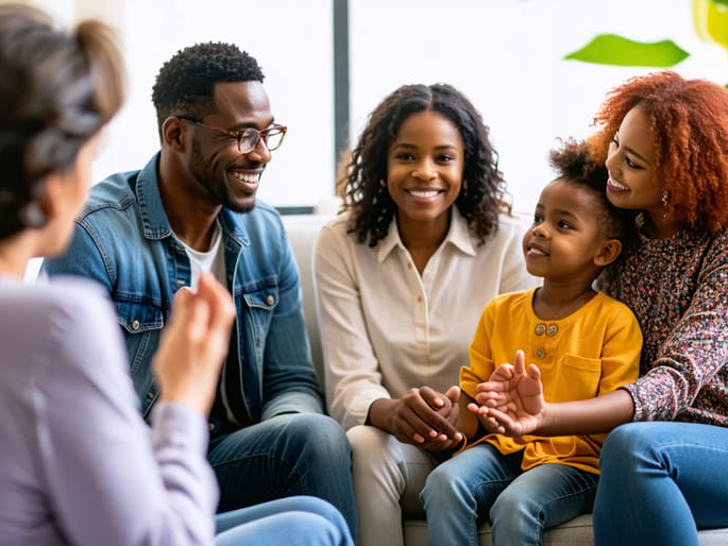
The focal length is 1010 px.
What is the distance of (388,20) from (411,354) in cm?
279

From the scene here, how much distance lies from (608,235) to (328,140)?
9.20ft

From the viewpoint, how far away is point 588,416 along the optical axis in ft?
5.57

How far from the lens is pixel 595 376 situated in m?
1.86

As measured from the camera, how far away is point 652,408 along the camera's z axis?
172 centimetres

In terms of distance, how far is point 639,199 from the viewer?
1.88 m

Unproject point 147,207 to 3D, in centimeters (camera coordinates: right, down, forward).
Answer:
(-44, -13, 202)

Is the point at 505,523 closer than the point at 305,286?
Yes

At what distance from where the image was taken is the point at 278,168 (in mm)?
4629

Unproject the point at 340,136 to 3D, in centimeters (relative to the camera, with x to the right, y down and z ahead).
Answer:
(-10, -59, 437)

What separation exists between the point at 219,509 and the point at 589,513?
69 cm

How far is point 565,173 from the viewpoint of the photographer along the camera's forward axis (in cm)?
202

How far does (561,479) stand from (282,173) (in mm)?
3033

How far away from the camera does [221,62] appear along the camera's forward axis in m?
2.05

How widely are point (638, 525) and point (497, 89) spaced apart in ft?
10.6

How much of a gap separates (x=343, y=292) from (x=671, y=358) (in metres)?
0.71

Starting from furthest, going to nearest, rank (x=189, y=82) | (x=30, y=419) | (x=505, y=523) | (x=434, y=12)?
1. (x=434, y=12)
2. (x=189, y=82)
3. (x=505, y=523)
4. (x=30, y=419)

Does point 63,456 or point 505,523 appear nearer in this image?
point 63,456

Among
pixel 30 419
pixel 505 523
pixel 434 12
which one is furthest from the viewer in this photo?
pixel 434 12

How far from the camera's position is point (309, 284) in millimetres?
2382

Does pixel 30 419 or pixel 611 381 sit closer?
pixel 30 419

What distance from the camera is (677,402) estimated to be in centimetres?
173

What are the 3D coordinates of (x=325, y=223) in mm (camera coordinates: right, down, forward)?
(-89, -115, 2358)
